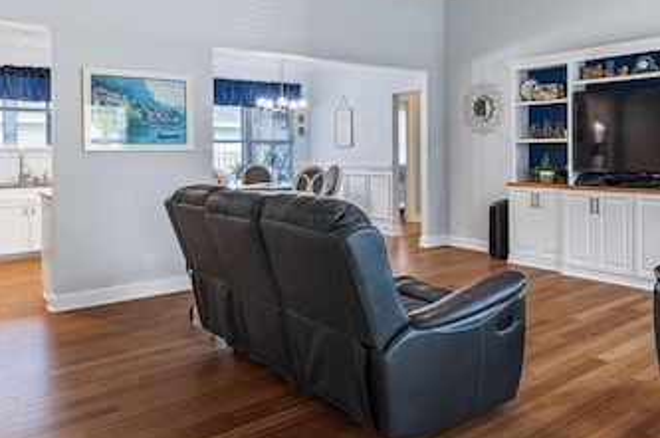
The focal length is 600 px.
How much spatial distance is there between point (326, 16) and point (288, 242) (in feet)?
14.3

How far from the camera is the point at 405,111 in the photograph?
9.95m

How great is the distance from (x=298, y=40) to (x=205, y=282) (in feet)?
10.4

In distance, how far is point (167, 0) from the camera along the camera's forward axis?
18.3 feet

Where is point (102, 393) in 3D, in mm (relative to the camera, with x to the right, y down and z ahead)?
(-1154, 891, 3553)

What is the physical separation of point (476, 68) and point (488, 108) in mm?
550

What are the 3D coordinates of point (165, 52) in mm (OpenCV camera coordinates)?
(-1443, -1521, 5627)

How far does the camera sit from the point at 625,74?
207 inches

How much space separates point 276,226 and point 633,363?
224cm

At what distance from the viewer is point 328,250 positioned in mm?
2478

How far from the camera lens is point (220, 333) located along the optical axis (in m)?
4.06

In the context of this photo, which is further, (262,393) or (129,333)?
(129,333)

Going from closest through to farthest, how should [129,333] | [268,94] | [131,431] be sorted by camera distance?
1. [131,431]
2. [129,333]
3. [268,94]

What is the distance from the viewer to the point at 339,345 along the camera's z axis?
277 centimetres

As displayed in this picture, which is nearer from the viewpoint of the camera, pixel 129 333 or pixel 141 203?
pixel 129 333

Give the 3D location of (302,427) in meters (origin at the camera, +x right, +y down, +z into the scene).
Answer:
(-0.10, 0.94, 2.95)

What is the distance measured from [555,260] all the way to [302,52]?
3422 millimetres

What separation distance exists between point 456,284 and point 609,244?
4.87 feet

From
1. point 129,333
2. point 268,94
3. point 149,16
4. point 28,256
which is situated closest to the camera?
point 129,333

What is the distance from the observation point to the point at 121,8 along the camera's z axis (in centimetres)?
539

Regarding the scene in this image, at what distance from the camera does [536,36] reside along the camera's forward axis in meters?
6.29

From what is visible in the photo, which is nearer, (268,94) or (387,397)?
(387,397)

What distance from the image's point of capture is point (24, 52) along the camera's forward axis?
8.76 metres
